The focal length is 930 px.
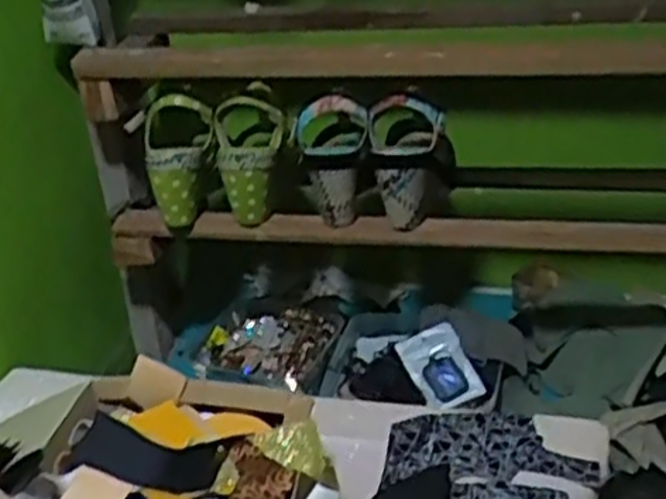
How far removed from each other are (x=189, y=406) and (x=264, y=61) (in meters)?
0.414

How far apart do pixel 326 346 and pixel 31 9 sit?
0.498 meters

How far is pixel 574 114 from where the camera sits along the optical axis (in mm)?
967

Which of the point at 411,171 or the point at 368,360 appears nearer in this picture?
the point at 411,171

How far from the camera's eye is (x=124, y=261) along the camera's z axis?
1.056 m

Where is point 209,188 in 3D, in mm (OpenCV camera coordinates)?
(-148, -73, 1104)

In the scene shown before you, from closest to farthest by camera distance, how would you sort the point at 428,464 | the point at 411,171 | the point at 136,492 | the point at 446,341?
the point at 136,492 → the point at 428,464 → the point at 411,171 → the point at 446,341

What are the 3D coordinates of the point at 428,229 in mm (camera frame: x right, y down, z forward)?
(94, -20, 919)

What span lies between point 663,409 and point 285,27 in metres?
0.579

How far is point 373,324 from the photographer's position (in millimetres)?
1137

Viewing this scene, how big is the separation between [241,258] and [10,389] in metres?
0.475

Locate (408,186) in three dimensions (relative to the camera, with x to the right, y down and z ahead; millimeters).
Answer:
(75, -62, 920)

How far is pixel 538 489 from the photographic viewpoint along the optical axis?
0.790 m

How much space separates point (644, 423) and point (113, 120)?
65.2cm

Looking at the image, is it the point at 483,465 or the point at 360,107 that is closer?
the point at 483,465

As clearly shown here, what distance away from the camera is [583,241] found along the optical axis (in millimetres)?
943

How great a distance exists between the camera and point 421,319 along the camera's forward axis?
1102 mm

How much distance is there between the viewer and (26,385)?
927 millimetres

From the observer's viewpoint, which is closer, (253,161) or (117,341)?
(253,161)

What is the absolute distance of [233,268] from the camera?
4.483ft

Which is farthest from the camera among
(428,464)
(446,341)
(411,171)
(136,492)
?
(446,341)

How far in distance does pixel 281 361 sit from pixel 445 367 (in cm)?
19.4

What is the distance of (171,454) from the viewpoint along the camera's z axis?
28.12 inches
